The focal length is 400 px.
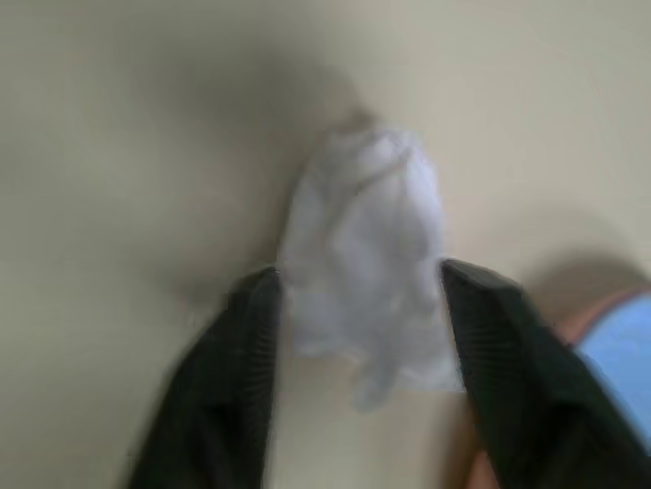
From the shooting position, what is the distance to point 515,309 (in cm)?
7.1

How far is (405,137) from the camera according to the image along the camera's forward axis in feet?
0.388

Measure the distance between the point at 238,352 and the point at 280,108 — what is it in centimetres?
7.8

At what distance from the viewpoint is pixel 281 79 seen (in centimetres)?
12.0

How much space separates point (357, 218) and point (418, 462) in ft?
0.244

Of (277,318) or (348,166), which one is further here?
(348,166)

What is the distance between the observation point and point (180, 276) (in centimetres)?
10.0

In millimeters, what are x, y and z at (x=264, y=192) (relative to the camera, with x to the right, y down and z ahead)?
(-15, -15, 112)

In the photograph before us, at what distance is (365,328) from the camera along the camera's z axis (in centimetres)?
10.0

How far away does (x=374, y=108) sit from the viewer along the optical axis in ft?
0.436

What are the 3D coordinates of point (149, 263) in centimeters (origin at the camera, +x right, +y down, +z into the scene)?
(-4.2, 0.5, 9.8)

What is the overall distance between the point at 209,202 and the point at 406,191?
0.175 feet

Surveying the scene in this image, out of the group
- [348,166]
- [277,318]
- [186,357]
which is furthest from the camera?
[348,166]

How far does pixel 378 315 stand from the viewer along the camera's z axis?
10.1cm

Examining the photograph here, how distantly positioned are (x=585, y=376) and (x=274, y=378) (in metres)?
0.055

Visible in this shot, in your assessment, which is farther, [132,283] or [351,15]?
[351,15]

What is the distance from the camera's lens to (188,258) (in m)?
0.102

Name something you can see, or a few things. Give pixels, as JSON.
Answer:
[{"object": "crumpled white tissue", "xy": [366, 276]}]
